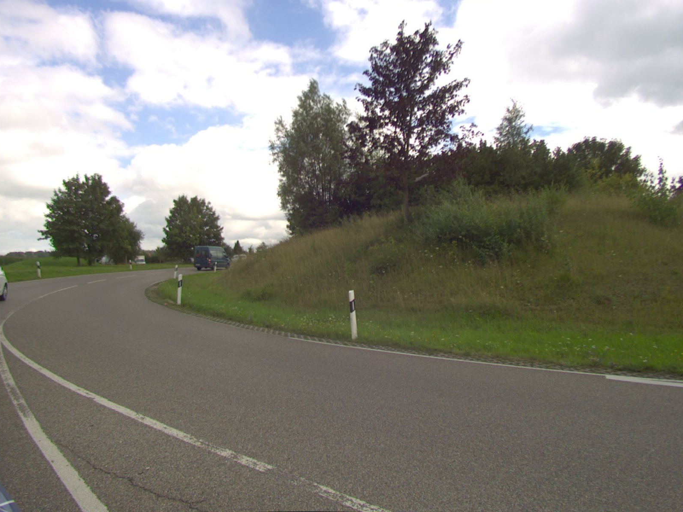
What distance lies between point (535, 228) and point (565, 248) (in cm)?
109

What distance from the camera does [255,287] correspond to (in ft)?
60.5

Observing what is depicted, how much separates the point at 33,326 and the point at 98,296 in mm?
8799

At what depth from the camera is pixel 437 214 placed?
16.2 m

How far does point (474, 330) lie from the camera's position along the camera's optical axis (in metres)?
10.8

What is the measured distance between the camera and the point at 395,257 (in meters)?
15.3

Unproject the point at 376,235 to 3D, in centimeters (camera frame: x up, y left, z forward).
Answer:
(87, -148, 1841)

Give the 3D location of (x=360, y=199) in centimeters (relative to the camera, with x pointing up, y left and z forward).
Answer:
(356, -119, 2743)

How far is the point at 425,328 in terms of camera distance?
11.2m

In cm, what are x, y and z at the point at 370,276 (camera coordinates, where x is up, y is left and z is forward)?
(-70, -99, 1507)

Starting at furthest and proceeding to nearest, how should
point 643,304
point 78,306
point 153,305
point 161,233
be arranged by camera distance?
point 161,233 > point 153,305 > point 78,306 > point 643,304

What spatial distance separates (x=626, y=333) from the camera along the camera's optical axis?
10.1 m

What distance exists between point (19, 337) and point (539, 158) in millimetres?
26360

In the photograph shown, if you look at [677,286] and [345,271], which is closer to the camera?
[677,286]

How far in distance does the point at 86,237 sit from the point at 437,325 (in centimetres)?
4710

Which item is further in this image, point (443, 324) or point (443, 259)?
point (443, 259)

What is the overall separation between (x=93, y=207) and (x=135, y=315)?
1631 inches

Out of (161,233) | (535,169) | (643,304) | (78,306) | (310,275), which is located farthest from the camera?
(161,233)

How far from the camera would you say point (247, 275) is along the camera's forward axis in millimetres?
21727

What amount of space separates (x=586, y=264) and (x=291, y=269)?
1084 cm

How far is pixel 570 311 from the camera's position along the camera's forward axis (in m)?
11.3

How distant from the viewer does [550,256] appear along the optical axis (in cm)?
1358
